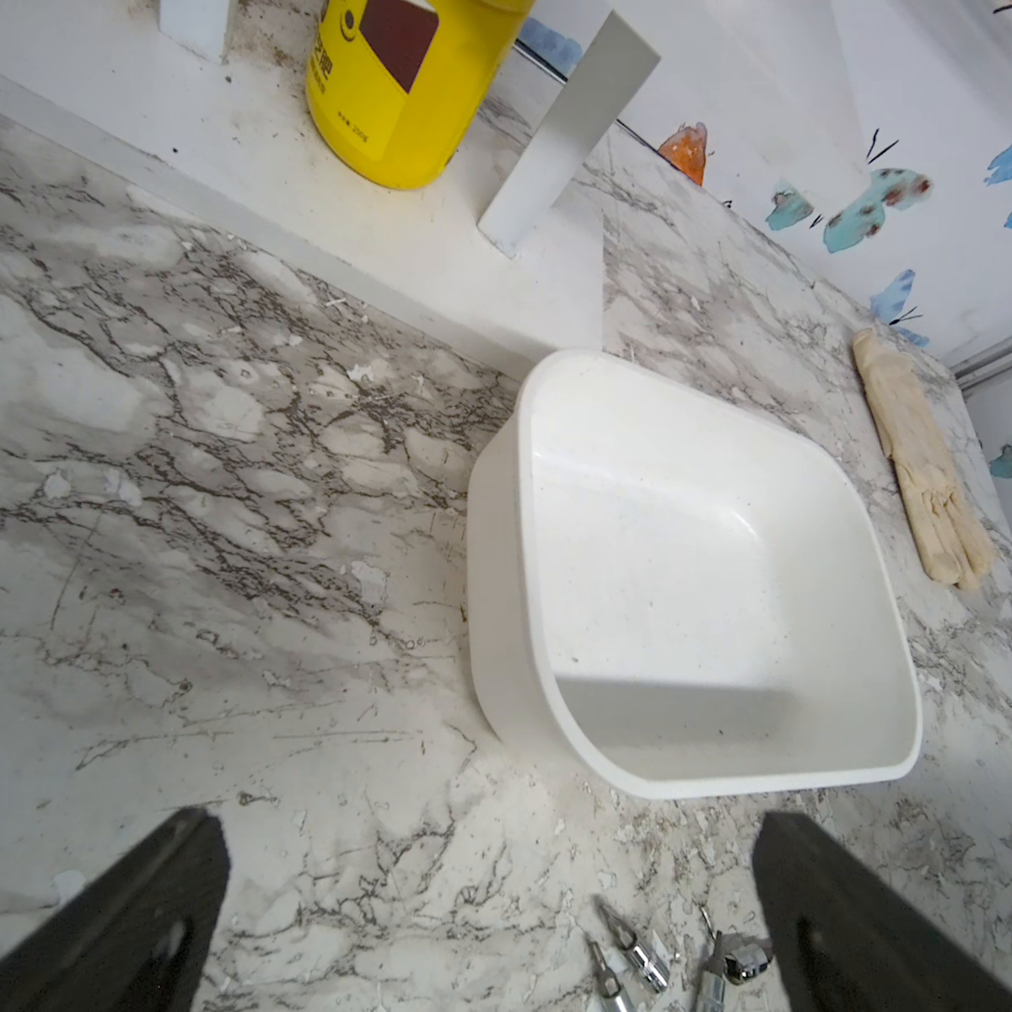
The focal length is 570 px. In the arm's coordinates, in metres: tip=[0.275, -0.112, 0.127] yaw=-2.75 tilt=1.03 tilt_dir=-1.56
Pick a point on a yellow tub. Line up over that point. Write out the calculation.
Yellow tub: pixel (379, 87)
Going straight down, the gripper lands at: (298, 826)
Offset right in the image ≈ -0.022 m (measured in the arm's xy plane; from this camera angle, the point appears right of the landing spot)
Offset up in the image ≈ 0.251 m
Image right, in the arm's axes = (cos(yaw), sin(yaw)) = (cos(-2.75), sin(-2.75)) = (-0.924, -0.382)
Image up, in the arm's axes = (-sin(yaw), cos(yaw)) = (0.382, -0.924)
Move = offset right · image right + offset up · image up = -0.022 · (-0.924, -0.382) + 0.251 · (0.382, -0.924) = (0.116, -0.224) m
Goal = tip + move = (0.275, -0.112) + (0.116, -0.224) = (0.391, -0.336) m
Distance to move = √(0.116² + (-0.224)²) = 0.252 m
Lined up to begin with (within 0.02 m)? 0.252 ≥ 0.02, so no
